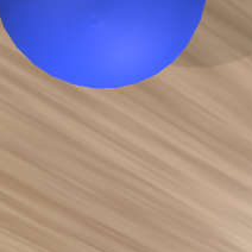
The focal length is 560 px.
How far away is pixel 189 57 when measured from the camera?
0.226 m

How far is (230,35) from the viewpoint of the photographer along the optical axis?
0.724 ft

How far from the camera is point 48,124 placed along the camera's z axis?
24.3 centimetres

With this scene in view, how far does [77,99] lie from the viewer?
0.777 feet

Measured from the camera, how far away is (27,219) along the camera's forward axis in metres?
0.269
